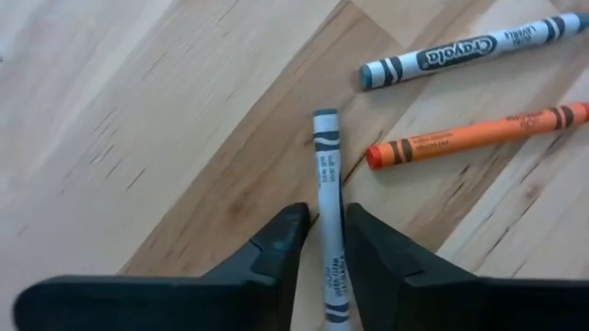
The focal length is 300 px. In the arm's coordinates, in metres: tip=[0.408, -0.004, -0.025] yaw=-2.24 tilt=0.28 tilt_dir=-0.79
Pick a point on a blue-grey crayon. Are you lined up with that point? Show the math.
Blue-grey crayon: pixel (459, 52)
Where the gripper would land: (324, 220)
Error right in the image ≈ 0.039 m
Error up in the image ≈ 0.055 m
Image right, in the arm's axes = (cos(yaw), sin(yaw)) = (cos(-2.24), sin(-2.24)) = (-0.620, -0.784)
Image up, in the arm's axes = (-sin(yaw), cos(yaw)) = (0.784, -0.620)
Move = error right * image right + error up * image up = 0.039 * (-0.620, -0.784) + 0.055 * (0.784, -0.620) = (0.019, -0.065) m
Goal = tip + move = (0.408, -0.004) + (0.019, -0.065) = (0.427, -0.069) m
Distance to move = sqrt(0.019^2 + (-0.065)^2) = 0.068 m
Lined up (within 0.02 m)? 0.068 >= 0.02, so no
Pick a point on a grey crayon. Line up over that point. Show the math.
Grey crayon: pixel (326, 175)
Where the gripper would land: (324, 220)
Error right in the image ≈ -0.001 m
Error up in the image ≈ 0.019 m
Image right, in the arm's axes = (cos(yaw), sin(yaw)) = (cos(-2.24), sin(-2.24)) = (-0.620, -0.784)
Image up, in the arm's axes = (-sin(yaw), cos(yaw)) = (0.784, -0.620)
Move = error right * image right + error up * image up = -0.001 * (-0.620, -0.784) + 0.019 * (0.784, -0.620) = (0.016, -0.011) m
Goal = tip + move = (0.408, -0.004) + (0.016, -0.011) = (0.424, -0.015) m
Distance to move = sqrt(0.016^2 + (-0.011)^2) = 0.019 m
Lined up before moving (within 0.02 m)? 0.019 < 0.02, so yes
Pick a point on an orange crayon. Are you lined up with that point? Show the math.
Orange crayon: pixel (471, 135)
Where the gripper would land: (324, 220)
Error right in the image ≈ 0.043 m
Error up in the image ≈ 0.031 m
Image right, in the arm's axes = (cos(yaw), sin(yaw)) = (cos(-2.24), sin(-2.24)) = (-0.620, -0.784)
Image up, in the arm's axes = (-sin(yaw), cos(yaw)) = (0.784, -0.620)
Move = error right * image right + error up * image up = 0.043 * (-0.620, -0.784) + 0.031 * (0.784, -0.620) = (-0.002, -0.053) m
Goal = tip + move = (0.408, -0.004) + (-0.002, -0.053) = (0.406, -0.057) m
Distance to move = sqrt((-0.002)^2 + (-0.053)^2) = 0.053 m
Lined up (within 0.02 m)? 0.053 >= 0.02, so no
